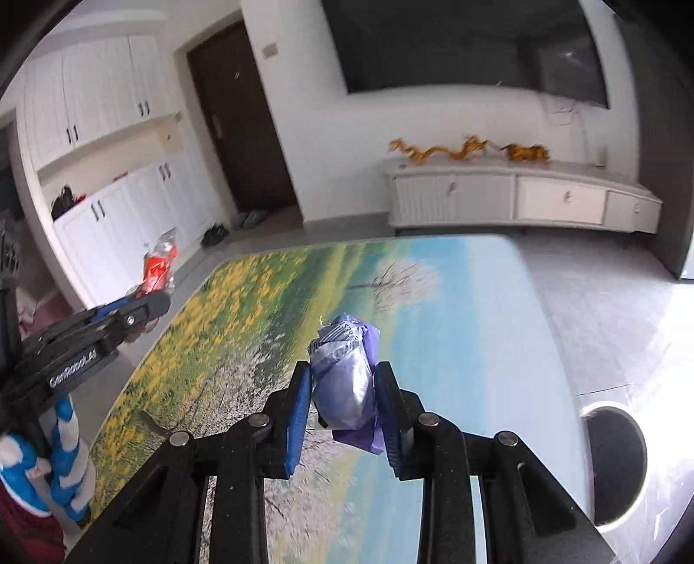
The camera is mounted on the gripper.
How far does the camera sit from the table at (x=456, y=304)? 0.294 m.
Estimate depth: the crumpled purple wrapper at (x=345, y=373). 0.108 m.
How far away from the viewer does the red wrapper at (x=159, y=263) sit? 0.166 m.
Given the spot at (x=301, y=332) and the spot at (x=331, y=520), return the one farther from the camera. The spot at (x=301, y=332).
Tell me how far it is between the crumpled purple wrapper at (x=345, y=373) and the table at (x=456, y=304). 0.230 m.
Compute the norm of the vector from the red wrapper at (x=159, y=263) to the spot at (x=345, y=104). 1.419 m.
